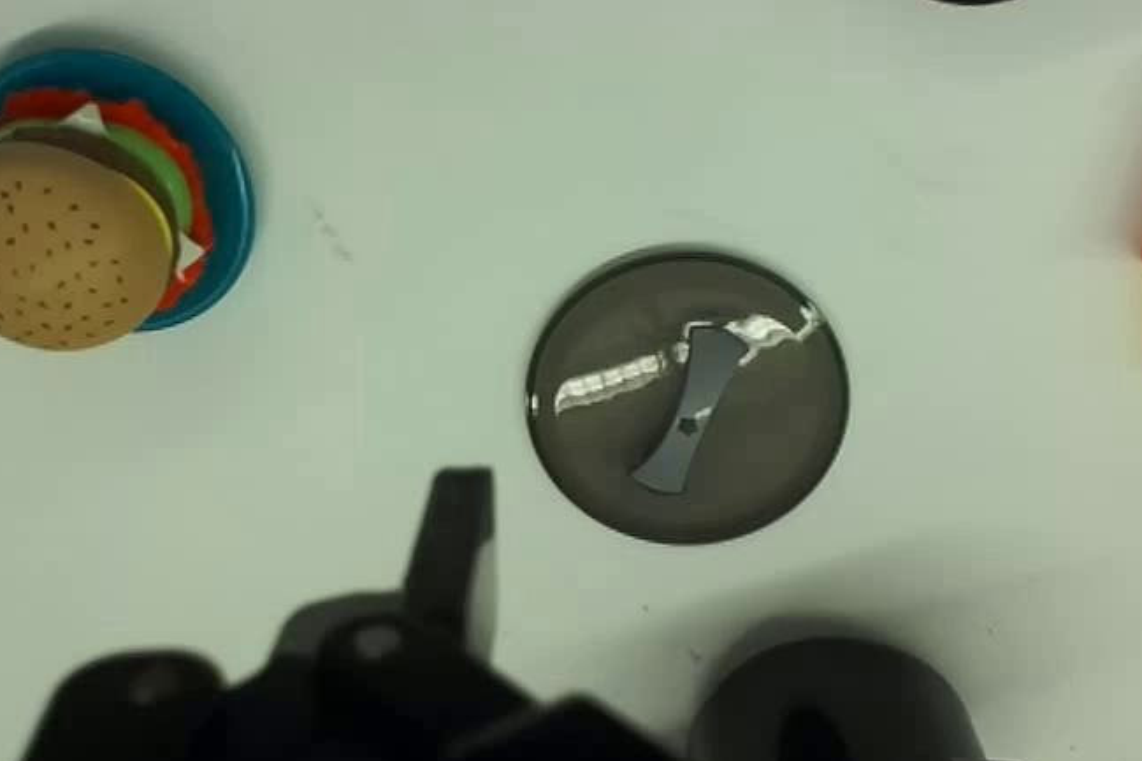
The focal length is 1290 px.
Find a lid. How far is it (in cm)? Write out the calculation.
Position in the image: (691, 391)
Edges: (527, 398), (847, 398)
Size in the image = 847 - 527 = 320 px
Physical size: about 11.2 cm
Distance = focal length * physical size / size in the image = 1290 * 11.2 / 320 = 45.1 cm
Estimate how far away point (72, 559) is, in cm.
49.5
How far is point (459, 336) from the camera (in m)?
0.451
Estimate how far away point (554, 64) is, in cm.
41.1
